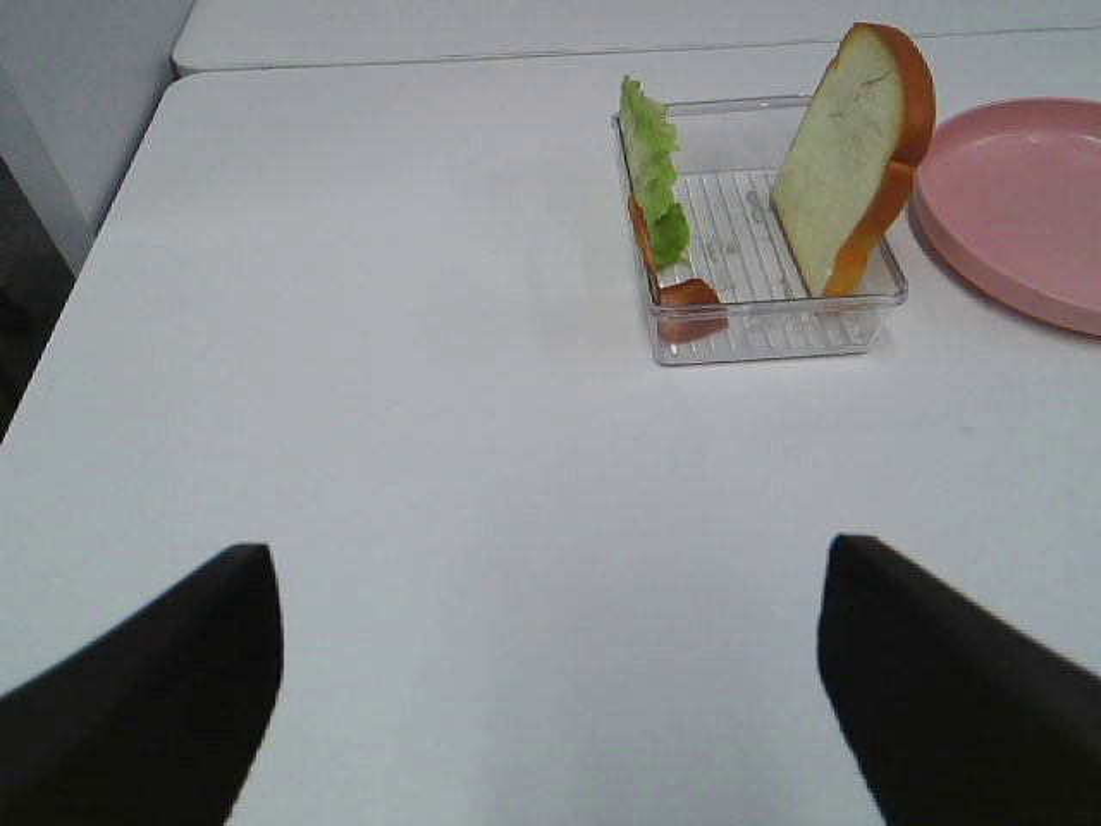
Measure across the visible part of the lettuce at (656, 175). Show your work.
Actual size ~ 10.2 cm
Edges: (641, 87), (672, 262)
Size in pixels = sqrt((672 - 641)**2 + (262 - 87)**2) = 178 px
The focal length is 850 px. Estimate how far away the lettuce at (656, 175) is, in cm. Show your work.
Distance = focal length * actual size / size in pixels = 850 * 10.2 / 178 = 48.7 cm
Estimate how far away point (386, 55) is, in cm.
70.3
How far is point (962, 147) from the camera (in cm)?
57.8
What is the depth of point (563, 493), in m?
0.420
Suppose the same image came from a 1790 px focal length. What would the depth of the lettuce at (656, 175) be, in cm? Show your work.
Distance = focal length * actual size / size in pixels = 1790 * 10.2 / 178 = 102.6 cm
